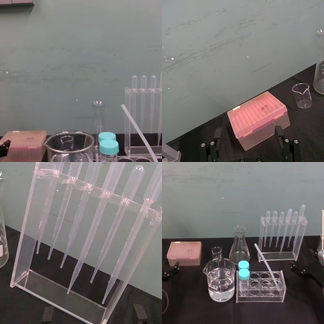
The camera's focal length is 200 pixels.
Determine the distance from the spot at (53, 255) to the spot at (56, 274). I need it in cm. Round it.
6
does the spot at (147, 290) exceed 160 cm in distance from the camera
no
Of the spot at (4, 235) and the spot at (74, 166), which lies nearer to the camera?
spot at (74, 166)
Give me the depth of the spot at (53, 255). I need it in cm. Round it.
42
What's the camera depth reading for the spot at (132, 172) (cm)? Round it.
20
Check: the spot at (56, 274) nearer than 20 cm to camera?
no
